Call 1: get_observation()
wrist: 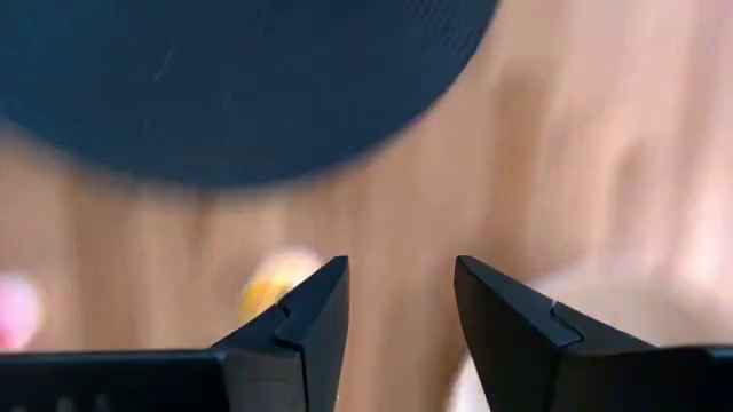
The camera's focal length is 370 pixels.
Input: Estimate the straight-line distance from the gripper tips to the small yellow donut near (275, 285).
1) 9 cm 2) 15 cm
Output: 2
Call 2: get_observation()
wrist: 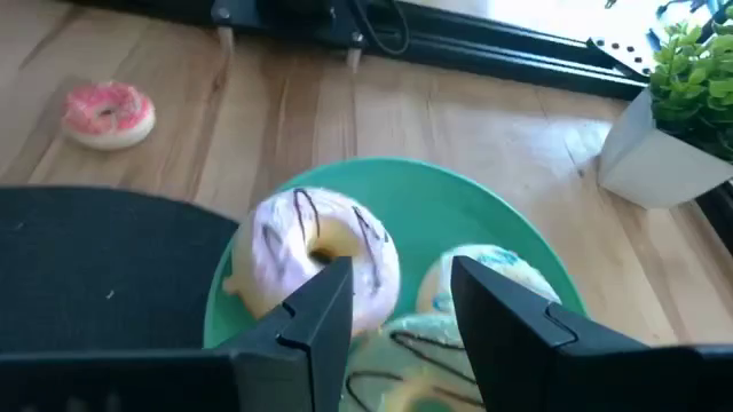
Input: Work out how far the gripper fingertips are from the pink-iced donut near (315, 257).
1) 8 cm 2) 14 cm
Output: 1
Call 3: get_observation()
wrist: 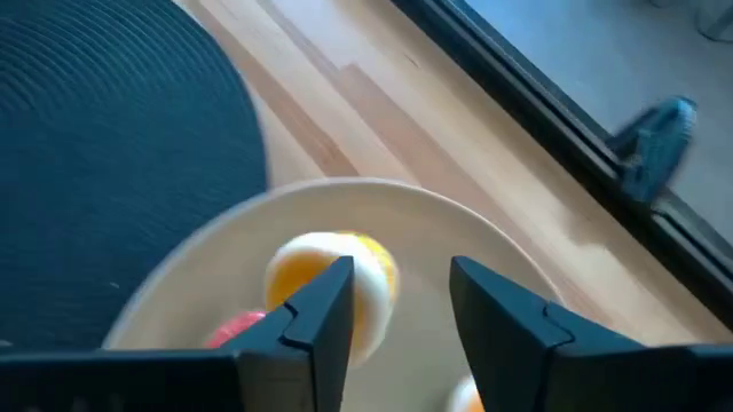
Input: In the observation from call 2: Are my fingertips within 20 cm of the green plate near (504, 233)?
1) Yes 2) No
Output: 1
